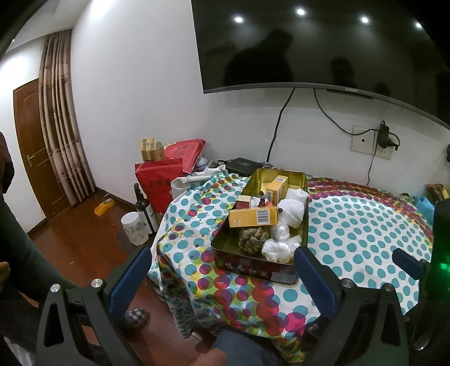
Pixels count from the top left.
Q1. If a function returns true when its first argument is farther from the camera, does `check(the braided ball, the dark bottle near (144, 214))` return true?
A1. no

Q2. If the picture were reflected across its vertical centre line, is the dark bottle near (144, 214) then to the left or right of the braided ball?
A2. right

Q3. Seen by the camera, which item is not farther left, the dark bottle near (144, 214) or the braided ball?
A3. the braided ball

